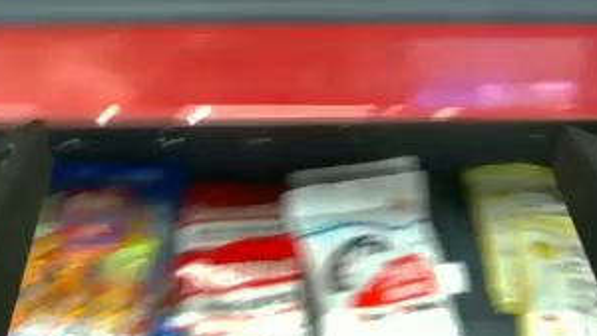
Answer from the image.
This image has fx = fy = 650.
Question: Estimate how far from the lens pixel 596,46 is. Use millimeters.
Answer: 284mm

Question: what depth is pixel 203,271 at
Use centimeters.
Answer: 62.6cm

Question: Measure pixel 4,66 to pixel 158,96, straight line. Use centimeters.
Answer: 6.6cm

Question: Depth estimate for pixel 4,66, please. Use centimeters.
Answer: 27.0cm

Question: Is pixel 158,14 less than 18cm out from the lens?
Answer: no

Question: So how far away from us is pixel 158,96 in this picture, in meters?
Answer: 0.279m

